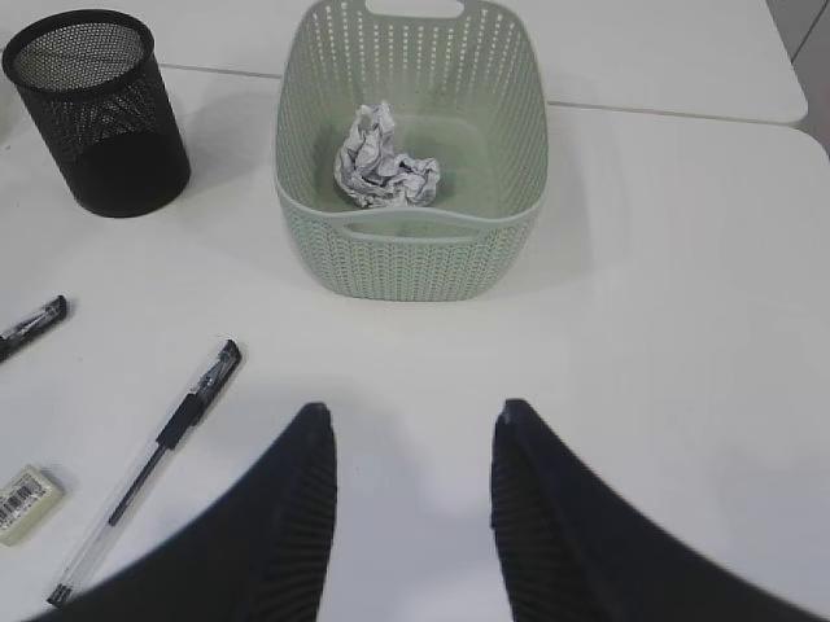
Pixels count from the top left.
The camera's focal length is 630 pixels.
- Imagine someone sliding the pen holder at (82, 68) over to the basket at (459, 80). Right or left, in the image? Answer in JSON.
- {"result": "right"}
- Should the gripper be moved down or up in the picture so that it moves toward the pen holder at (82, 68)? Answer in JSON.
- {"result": "up"}
